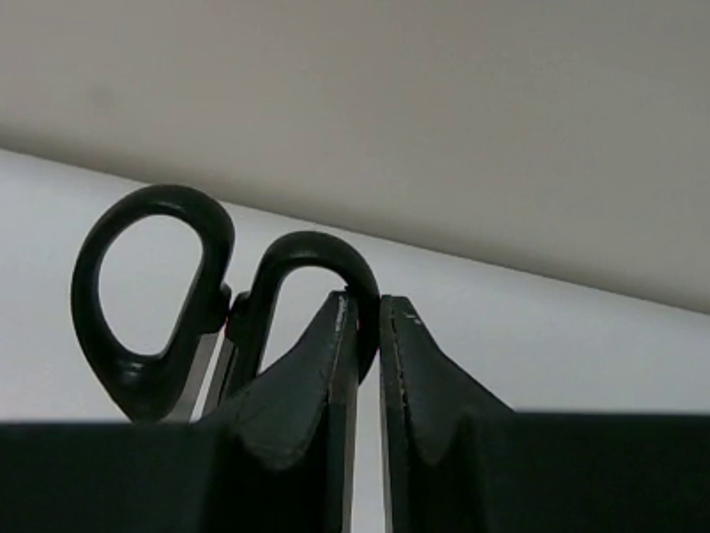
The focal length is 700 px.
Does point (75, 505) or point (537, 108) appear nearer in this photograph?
point (75, 505)

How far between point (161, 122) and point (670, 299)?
1.368ft

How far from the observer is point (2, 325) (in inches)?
15.84

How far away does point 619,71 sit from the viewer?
39.6 cm

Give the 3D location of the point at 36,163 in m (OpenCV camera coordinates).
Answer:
(-0.217, -0.071, 0.471)

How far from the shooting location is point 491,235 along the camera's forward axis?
1.705 ft

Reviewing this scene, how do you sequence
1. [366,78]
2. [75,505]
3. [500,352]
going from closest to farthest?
1. [75,505]
2. [366,78]
3. [500,352]

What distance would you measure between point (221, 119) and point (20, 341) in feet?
0.588

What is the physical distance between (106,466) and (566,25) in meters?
0.392

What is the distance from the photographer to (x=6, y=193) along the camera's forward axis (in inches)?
17.78

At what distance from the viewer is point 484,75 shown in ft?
1.331

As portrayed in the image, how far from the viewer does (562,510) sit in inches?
1.35

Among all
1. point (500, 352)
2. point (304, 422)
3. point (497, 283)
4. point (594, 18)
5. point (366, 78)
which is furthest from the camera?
point (497, 283)

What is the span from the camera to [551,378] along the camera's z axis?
19.02 inches

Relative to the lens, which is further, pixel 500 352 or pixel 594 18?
pixel 500 352

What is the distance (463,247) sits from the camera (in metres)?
0.533

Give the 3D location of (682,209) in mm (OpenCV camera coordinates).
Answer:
(231, -40, 482)

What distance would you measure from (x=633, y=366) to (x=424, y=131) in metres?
0.233

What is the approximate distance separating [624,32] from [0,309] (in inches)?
15.32

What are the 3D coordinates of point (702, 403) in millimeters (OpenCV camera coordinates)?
(251, 99, 504)

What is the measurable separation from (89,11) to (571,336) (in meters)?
0.386

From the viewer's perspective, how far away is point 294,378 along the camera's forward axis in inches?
3.83
